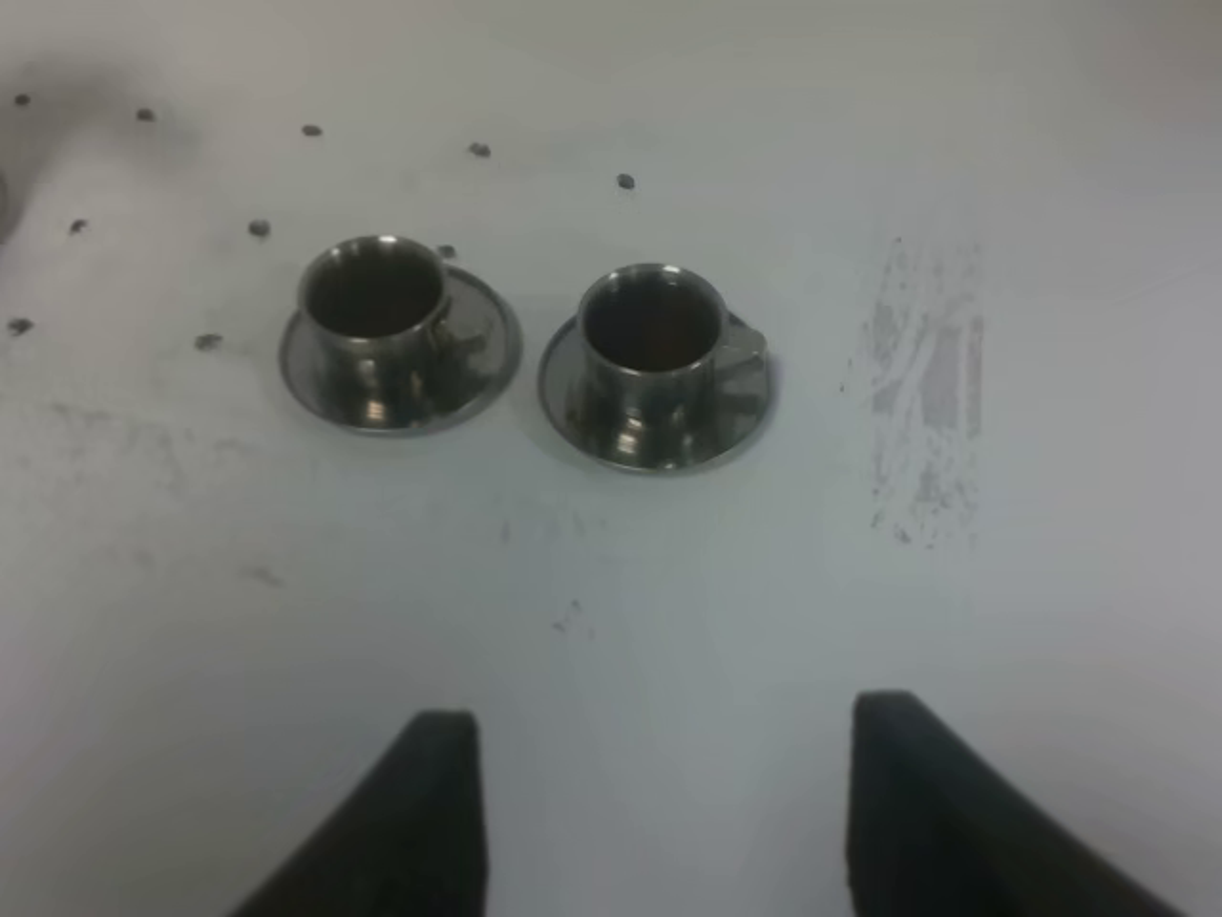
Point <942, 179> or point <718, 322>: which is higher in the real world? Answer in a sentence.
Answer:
It's point <718, 322>.
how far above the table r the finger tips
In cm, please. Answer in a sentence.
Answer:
The drop is 23.8 cm.
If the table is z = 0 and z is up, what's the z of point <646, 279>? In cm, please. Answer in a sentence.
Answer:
It's 3.9 cm up.
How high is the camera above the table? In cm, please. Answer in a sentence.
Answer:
It's 35.1 cm up.
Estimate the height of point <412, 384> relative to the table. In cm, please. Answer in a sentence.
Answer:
Its height is 1.5 cm.
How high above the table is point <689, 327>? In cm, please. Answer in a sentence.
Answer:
It's 3.1 cm up.
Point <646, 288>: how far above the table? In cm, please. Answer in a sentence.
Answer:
Its height is 3.7 cm.
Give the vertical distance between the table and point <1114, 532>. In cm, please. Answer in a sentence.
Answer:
Its height is 0.0 cm.
